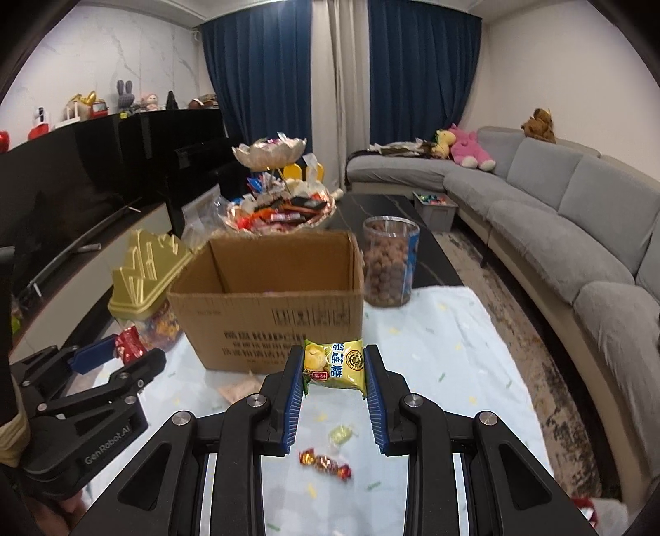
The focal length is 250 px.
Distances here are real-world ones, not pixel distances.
Query: How much distance lies between point (x=194, y=315) and point (x=451, y=254), point to point?
Result: It comes to 1461 millimetres.
Query: Between point (x=225, y=241) and point (x=160, y=198), what's the distance?
Result: About 1637 millimetres, straight-line.
Query: For the log: distance between point (x=368, y=198) and point (x=157, y=339)?
Result: They're about 906 millimetres apart.
Query: distance from camera to point (x=368, y=198)?
Result: It's roughly 1005 millimetres from the lens.
Query: State how much farther from the camera point (x=160, y=198) is than point (x=157, y=339).
Result: Just about 1105 millimetres.
Query: Which sits closer to the camera, point (x=451, y=254) or point (x=194, y=315), in this frame?
Result: Point (x=194, y=315) is closer.
Query: Find out if point (x=225, y=241) is farther than 200 millimetres from the camera
Reply YES or NO.
Result: YES.
